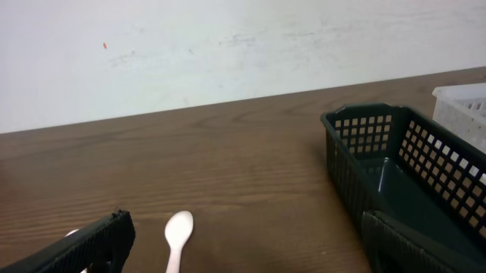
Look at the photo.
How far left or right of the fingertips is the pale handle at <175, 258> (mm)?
75 millimeters to the left
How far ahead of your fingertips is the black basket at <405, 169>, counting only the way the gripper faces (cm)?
21.6 centimeters
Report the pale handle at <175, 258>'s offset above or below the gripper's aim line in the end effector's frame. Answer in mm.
164 millimeters down
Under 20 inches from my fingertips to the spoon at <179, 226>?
yes
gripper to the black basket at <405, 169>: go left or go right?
right
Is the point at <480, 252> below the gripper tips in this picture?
yes
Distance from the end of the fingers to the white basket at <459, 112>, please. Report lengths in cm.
37.1 centimeters
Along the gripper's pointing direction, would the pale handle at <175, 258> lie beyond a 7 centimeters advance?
yes
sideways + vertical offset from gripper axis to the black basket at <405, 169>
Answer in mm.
225 millimeters to the right, 119 millimeters down
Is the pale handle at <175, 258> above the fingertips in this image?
no
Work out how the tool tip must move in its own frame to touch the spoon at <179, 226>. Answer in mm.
78 millimeters to the left, 154 millimeters down, 147 millimeters forward
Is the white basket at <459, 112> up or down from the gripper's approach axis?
down
